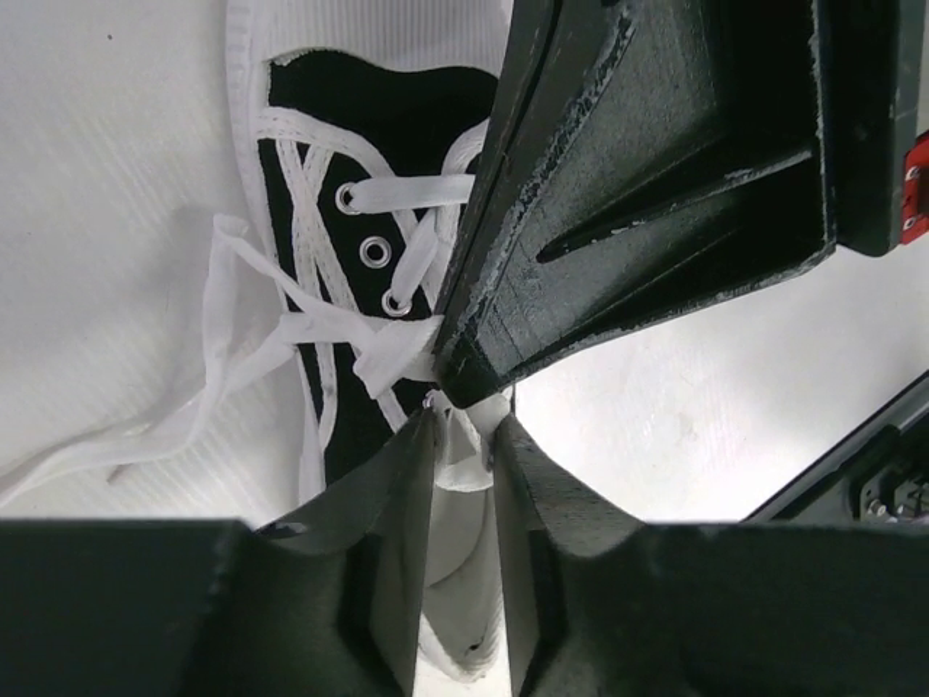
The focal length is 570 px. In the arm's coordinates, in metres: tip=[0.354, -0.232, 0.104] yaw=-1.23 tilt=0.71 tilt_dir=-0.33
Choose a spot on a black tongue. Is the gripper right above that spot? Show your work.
Black tongue: at (411, 115)
Spot straight below the gripper: (461, 423)
Offset right in the image ≈ 0.007 m (measured parallel to the ground, though from here the point appears left of the landing spot)
Offset up in the image ≈ 0.077 m
Image right, in the arm's axes = (cos(yaw), sin(yaw)) = (cos(-1.23), sin(-1.23)) = (0.334, -0.942)
Image up, in the arm's axes = (-sin(yaw), cos(yaw)) = (0.942, 0.334)
Move = offset right × image right + offset up × image up = 0.007 × (0.334, -0.942) + 0.077 × (0.942, 0.334) = (0.075, 0.019) m
Target = tip + move = (0.354, -0.232) + (0.075, 0.019) = (0.429, -0.213) m
Distance to move = √(0.075² + 0.019²) = 0.077 m
Lined up (within 0.02 m)? 0.077 ≥ 0.02, so no
